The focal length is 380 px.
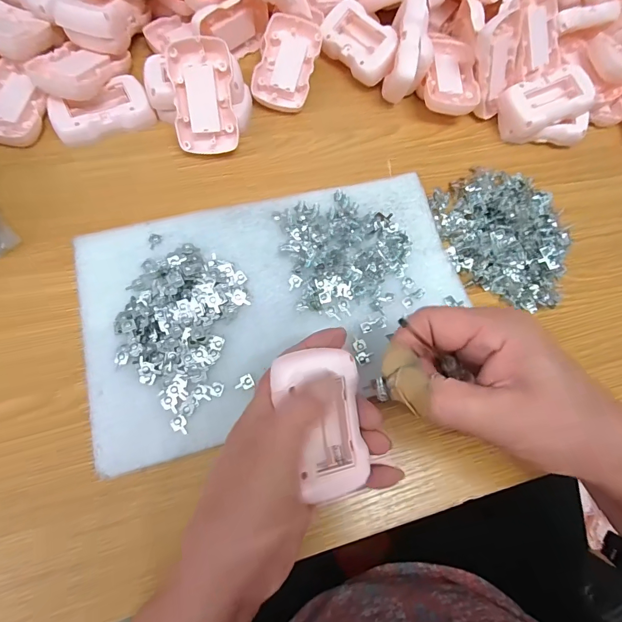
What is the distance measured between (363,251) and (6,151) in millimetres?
321

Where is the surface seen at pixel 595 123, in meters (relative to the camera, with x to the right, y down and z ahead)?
(0.329, -0.216, 0.434)

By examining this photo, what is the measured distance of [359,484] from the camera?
0.221 meters

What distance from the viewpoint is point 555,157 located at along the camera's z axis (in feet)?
1.361

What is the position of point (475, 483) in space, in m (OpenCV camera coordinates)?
(0.123, 0.130, 0.282)

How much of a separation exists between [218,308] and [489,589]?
14.02 inches

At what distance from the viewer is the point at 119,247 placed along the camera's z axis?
30.0cm

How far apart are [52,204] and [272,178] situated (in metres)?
0.192

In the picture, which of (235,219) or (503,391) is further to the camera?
(235,219)

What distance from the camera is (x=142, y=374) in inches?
10.49

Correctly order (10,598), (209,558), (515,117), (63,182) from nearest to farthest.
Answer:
(209,558) → (10,598) → (63,182) → (515,117)

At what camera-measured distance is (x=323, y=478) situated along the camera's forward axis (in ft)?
0.705

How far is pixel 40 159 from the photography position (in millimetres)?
326

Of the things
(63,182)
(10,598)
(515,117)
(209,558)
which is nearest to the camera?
(209,558)

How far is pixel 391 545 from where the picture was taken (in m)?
0.507

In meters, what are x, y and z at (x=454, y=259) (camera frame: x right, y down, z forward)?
(0.129, -0.046, 0.337)

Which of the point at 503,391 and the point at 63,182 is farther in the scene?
the point at 63,182

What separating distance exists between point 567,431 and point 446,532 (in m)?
0.424

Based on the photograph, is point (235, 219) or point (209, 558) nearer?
point (209, 558)

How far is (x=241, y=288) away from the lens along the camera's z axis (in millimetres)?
299

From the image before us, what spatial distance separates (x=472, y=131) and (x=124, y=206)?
36.5cm

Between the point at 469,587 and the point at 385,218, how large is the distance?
0.348 metres

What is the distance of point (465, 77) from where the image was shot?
0.395m
